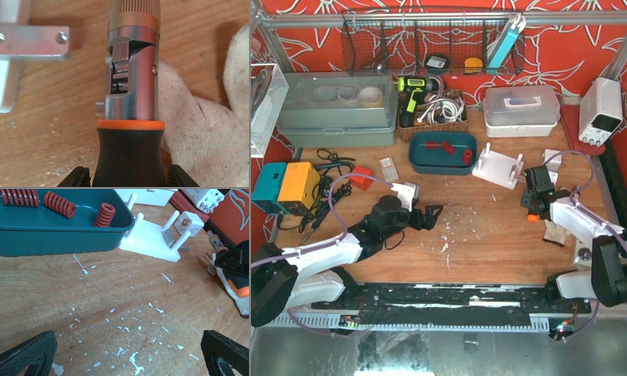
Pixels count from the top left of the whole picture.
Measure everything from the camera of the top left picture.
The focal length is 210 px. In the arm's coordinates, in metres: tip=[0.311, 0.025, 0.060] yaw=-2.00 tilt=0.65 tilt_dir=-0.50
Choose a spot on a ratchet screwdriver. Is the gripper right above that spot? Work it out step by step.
Ratchet screwdriver: pixel (131, 98)
Spot straight below the gripper: (128, 176)
Gap right in the image ≈ 0.000 m
Gap up in the image ≈ 0.030 m
Image right, in the arm's axes = (cos(yaw), sin(yaw)) = (cos(-2.00), sin(-2.00)) = (-0.416, -0.909)
Image up, in the arm's axes = (-sin(yaw), cos(yaw)) = (0.909, -0.416)
Move = gap right × image right + gap up × image up = 0.000 × (-0.416, -0.909) + 0.030 × (0.909, -0.416) = (0.027, -0.012) m
Goal = tip + move = (0.311, 0.025) + (0.027, -0.012) = (0.338, 0.013) m
Length of the move = √(0.027² + (-0.012)²) = 0.030 m
Lined up (within 0.02 m)? 0.030 ≥ 0.02, so no
